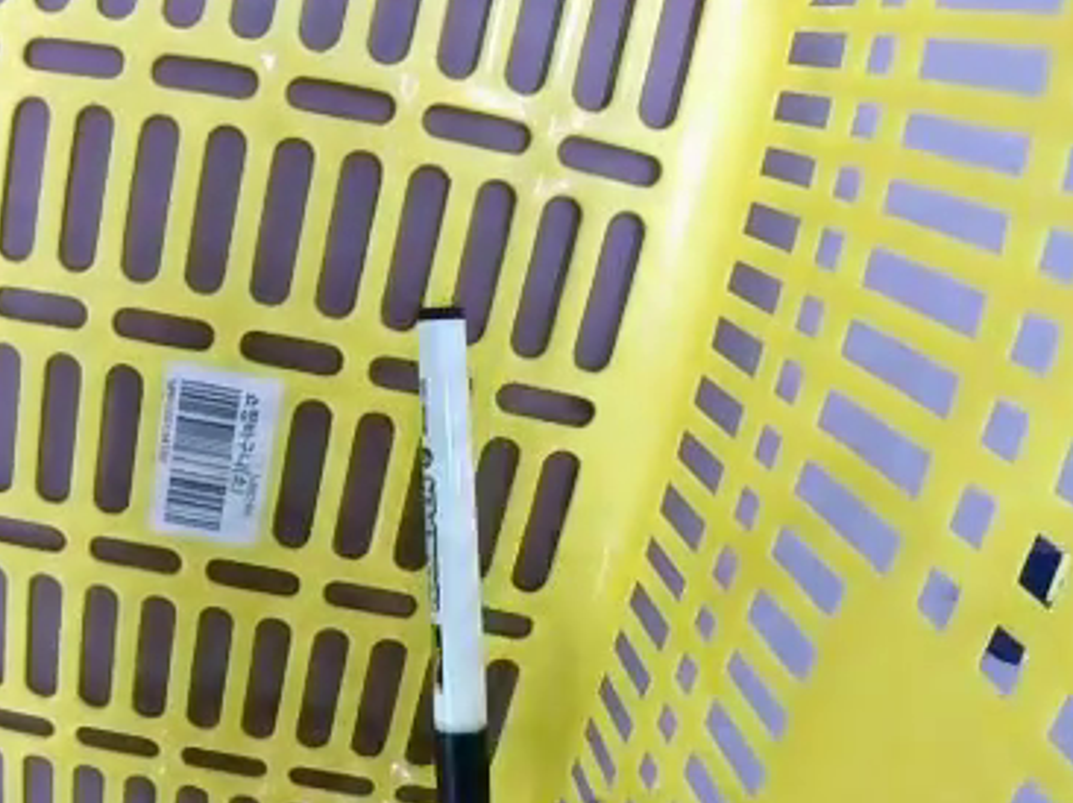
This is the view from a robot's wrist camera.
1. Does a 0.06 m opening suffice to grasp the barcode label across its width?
Yes.
